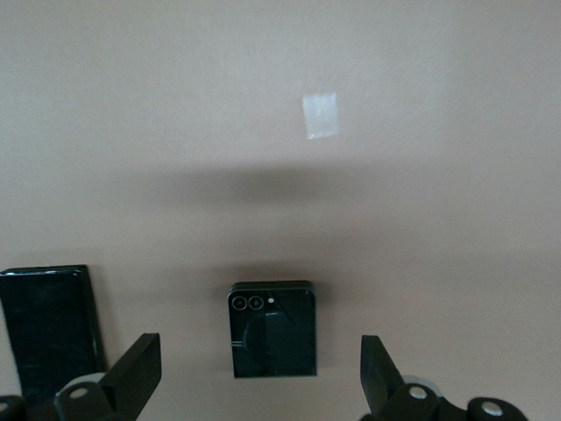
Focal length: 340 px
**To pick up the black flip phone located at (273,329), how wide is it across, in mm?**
approximately 69 mm

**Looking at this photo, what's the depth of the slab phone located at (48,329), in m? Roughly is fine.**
approximately 0.28 m

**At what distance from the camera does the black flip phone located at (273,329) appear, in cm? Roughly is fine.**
approximately 27 cm

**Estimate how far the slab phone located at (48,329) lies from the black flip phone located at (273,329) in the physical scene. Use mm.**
approximately 190 mm

